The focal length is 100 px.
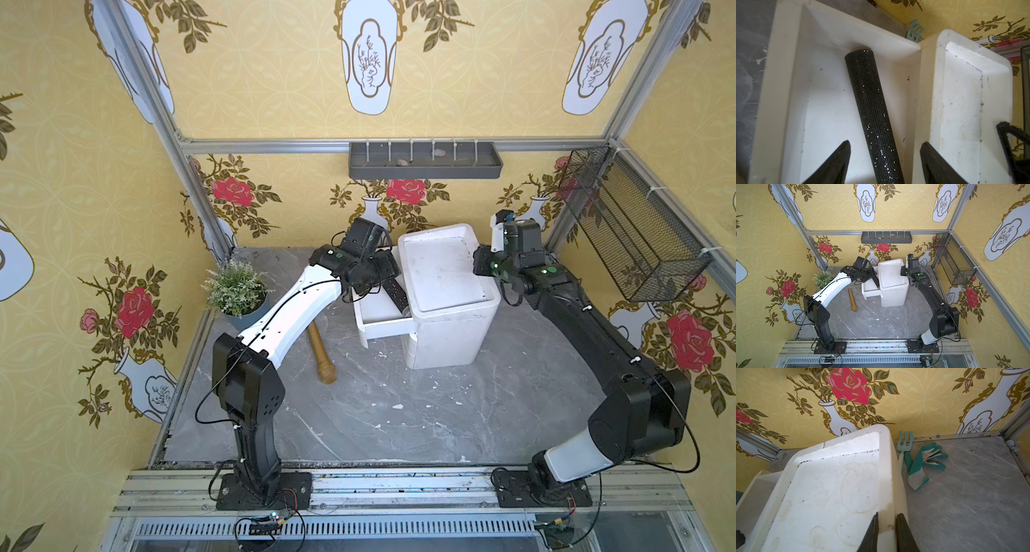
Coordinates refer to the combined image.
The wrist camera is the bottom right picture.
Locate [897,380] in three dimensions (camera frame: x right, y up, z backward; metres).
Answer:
(0.034, 0.213, -0.297)

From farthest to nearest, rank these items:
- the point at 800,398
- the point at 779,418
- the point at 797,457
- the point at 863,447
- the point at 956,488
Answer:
the point at 779,418
the point at 800,398
the point at 956,488
the point at 797,457
the point at 863,447

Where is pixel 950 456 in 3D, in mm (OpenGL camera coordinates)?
(236, 14, -379)

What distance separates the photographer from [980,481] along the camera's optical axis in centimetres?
32.3

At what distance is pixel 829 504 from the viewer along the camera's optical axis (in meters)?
0.151

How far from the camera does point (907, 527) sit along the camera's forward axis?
0.249 feet

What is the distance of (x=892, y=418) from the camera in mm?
407

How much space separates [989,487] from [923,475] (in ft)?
0.624

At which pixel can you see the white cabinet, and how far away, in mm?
(831,488), 165 mm

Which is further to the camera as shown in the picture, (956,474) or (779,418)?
(779,418)

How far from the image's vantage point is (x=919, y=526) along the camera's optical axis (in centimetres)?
30.2

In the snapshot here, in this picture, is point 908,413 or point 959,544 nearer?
point 959,544

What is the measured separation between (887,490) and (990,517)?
1.142 feet

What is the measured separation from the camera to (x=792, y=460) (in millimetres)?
226

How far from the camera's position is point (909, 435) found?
1.497 ft

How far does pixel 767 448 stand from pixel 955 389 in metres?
0.953

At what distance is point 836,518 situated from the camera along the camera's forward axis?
5.26 inches

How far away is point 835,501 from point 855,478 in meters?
0.040
